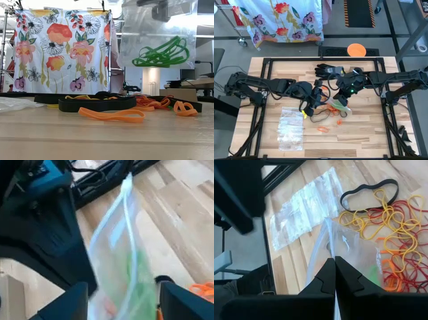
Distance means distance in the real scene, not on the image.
Euclidean pixel <157, 174>–pixel <12, 290>: 0.383 m
pixel <201, 173> range from camera: 0.501 m
pixel <41, 295> range from camera: 0.494 m
camera range to pixel <12, 290>: 0.483 m
foreground pick, pixel <19, 181> vs pixel <157, 174>: pixel <19, 181>
which nearer pixel <197, 246> or pixel <62, 201>: pixel <62, 201>
